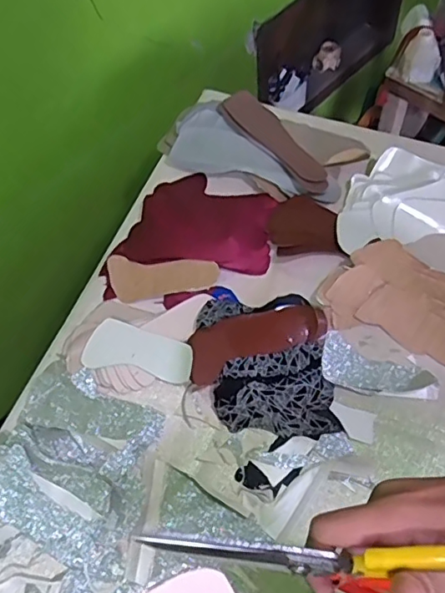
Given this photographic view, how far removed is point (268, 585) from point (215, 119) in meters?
0.724

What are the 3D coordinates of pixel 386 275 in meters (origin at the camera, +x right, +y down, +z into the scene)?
(0.238, -0.030, 0.786)

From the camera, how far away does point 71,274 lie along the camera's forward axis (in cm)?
145.9

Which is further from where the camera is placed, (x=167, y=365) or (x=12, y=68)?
(x=12, y=68)

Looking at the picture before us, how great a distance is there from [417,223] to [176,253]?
37.5 centimetres

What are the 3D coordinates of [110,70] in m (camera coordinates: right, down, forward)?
(-0.211, -0.425, 1.087)

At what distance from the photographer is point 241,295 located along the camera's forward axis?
0.829m

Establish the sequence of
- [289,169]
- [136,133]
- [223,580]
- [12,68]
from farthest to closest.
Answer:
[136,133] > [12,68] > [289,169] > [223,580]

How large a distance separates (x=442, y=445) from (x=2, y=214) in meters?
0.982

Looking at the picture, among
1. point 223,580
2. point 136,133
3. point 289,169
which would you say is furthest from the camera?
point 136,133

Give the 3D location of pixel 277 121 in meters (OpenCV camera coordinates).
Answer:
(0.096, -0.300, 0.969)

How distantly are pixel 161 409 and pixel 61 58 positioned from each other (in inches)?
26.23

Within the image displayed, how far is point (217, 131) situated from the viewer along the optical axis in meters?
0.948

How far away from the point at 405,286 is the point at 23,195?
832 mm

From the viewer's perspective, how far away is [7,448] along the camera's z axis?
0.707 metres

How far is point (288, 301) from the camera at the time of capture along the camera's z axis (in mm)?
784

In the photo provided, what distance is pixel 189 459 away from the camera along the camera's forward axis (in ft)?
2.312

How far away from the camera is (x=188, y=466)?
2.296 feet

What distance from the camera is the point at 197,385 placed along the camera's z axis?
29.35 inches

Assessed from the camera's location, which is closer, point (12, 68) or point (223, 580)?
point (223, 580)

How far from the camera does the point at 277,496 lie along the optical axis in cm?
66.7

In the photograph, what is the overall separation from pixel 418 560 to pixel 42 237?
1.217 metres

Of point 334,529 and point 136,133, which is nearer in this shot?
point 334,529
